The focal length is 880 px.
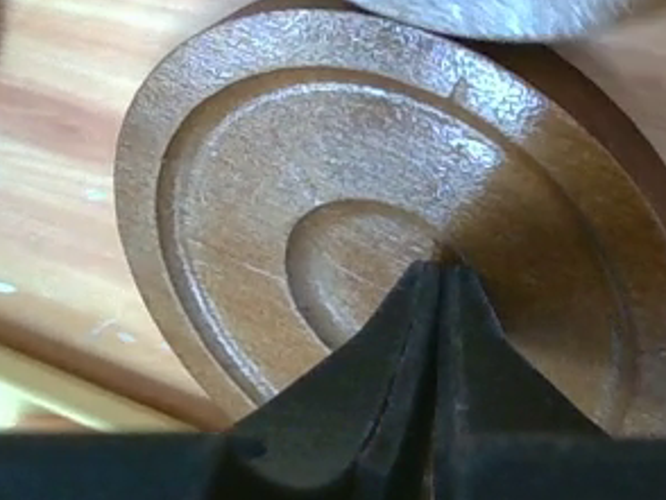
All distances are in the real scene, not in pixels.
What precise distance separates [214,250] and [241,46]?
4.5cm

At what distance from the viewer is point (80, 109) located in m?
0.180

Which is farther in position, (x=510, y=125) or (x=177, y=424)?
(x=177, y=424)

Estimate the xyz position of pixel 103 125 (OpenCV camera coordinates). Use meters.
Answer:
(-0.044, -0.025, 0.180)

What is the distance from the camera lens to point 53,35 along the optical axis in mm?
172

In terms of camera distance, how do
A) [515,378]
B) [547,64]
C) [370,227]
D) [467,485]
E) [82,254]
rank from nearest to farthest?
[467,485]
[515,378]
[547,64]
[370,227]
[82,254]

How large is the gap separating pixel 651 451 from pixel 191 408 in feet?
0.645

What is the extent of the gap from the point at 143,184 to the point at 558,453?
0.141 meters

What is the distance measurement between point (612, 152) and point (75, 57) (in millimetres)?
105

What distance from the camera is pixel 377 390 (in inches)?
3.65

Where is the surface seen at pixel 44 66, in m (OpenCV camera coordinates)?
(-0.055, -0.036, 0.178)

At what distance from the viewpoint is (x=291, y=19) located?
0.424 ft

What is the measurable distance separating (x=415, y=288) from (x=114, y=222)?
8.8 centimetres

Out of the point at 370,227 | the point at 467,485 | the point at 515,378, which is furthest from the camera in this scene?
the point at 370,227

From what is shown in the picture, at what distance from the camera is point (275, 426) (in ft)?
0.275

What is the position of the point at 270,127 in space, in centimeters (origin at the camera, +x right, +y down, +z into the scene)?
(-1.0, -2.0, 14.3)

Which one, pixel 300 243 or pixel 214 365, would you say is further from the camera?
pixel 214 365

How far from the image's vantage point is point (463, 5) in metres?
0.113

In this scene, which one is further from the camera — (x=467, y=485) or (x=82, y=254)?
(x=82, y=254)

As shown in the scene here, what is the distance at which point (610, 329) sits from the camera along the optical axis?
0.435 feet

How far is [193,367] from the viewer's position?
192 millimetres

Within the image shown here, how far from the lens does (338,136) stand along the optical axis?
0.450 feet

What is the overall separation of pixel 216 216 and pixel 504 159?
59 millimetres
